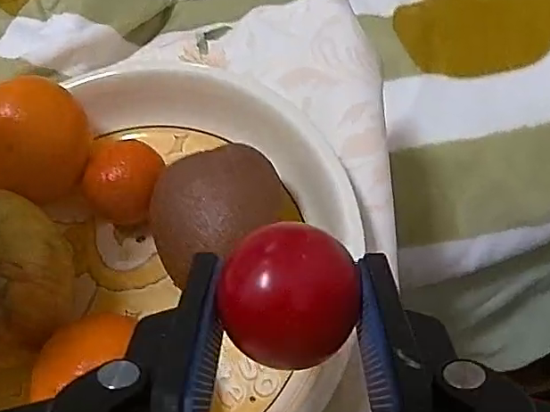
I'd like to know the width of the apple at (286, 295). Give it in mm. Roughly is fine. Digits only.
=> 28
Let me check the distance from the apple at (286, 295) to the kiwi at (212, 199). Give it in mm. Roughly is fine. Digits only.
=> 97
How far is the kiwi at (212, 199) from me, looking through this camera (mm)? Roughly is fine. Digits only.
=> 194
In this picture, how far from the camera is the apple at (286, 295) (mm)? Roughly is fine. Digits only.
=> 100
